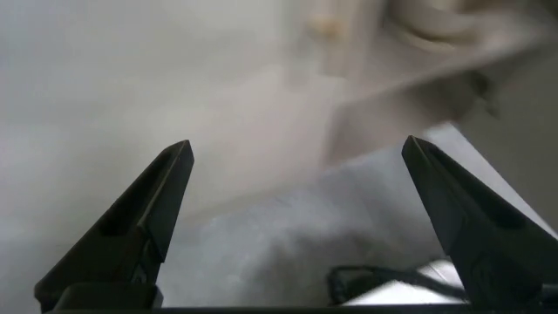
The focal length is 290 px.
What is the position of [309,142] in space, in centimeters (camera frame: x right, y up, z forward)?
(4.9, 2.9, 46.2)

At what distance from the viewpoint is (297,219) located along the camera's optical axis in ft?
2.411

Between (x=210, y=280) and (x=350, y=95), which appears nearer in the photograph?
(x=350, y=95)

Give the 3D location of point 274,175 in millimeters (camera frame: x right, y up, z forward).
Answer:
(-8, -29, 559)

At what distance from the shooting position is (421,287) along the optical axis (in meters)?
0.448

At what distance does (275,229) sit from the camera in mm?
726

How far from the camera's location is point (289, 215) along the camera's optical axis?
0.738 metres

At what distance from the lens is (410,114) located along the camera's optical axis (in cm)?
72.4

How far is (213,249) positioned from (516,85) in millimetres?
734

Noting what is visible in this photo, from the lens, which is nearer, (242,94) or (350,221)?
(242,94)

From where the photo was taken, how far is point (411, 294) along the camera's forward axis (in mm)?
455

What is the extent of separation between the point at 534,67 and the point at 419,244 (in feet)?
1.460

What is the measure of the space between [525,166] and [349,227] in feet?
1.302

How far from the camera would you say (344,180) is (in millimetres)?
771

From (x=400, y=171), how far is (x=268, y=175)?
422 mm

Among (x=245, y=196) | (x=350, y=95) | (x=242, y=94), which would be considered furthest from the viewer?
(x=245, y=196)

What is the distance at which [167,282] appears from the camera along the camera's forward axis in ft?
2.220

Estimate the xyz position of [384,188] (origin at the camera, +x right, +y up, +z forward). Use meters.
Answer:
(0.286, -0.075, 0.764)

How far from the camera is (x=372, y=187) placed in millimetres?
764

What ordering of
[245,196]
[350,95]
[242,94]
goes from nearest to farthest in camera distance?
1. [242,94]
2. [350,95]
3. [245,196]

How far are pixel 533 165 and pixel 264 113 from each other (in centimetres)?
59.6

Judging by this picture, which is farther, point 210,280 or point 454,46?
point 210,280

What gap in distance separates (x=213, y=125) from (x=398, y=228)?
0.607m
